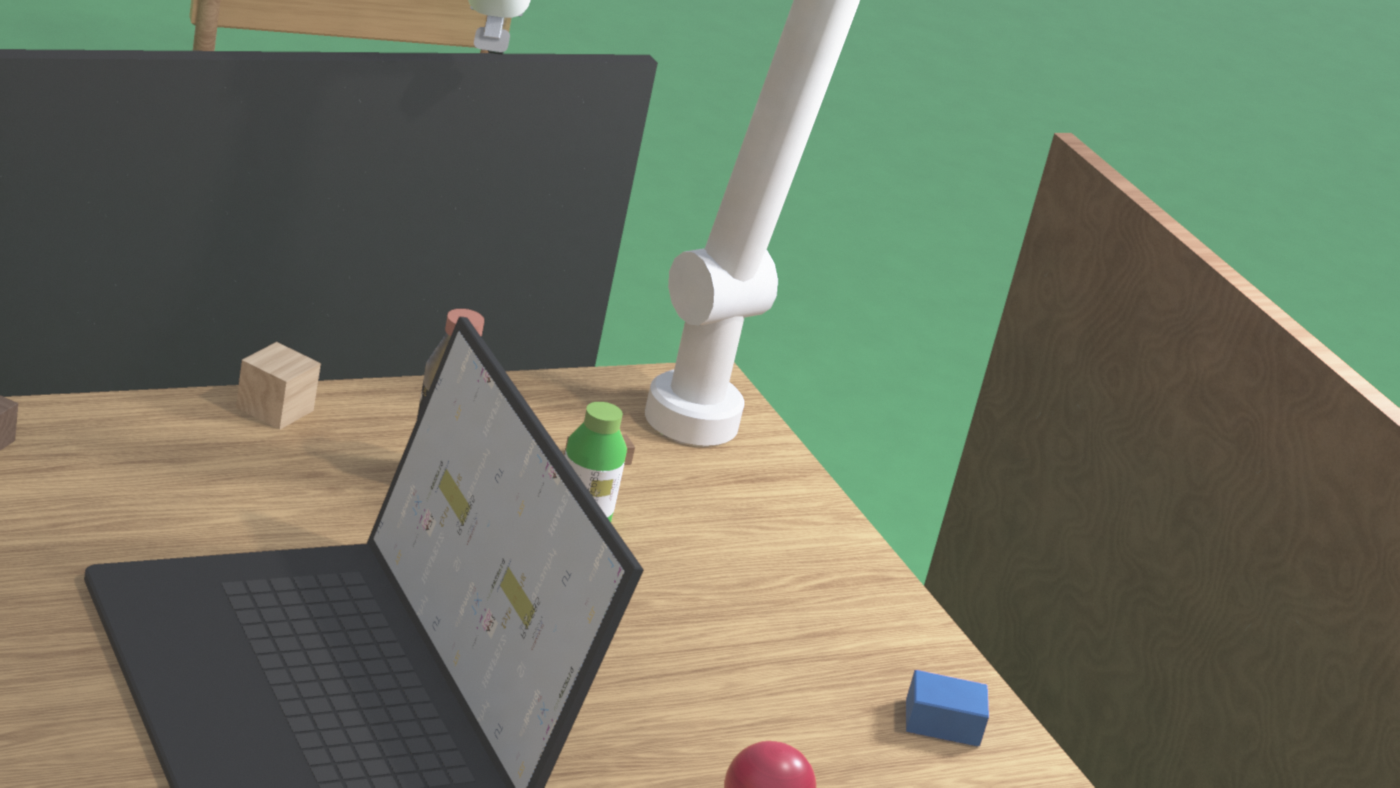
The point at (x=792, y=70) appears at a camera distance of 7 feet.
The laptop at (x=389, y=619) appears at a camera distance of 7 feet.
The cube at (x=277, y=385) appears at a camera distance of 7 feet.
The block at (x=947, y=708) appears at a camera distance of 7 feet.
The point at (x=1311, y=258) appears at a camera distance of 16 feet.
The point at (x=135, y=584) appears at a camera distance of 7 feet.
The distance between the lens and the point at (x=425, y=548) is 7 feet.
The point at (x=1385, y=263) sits 16 feet from the camera.
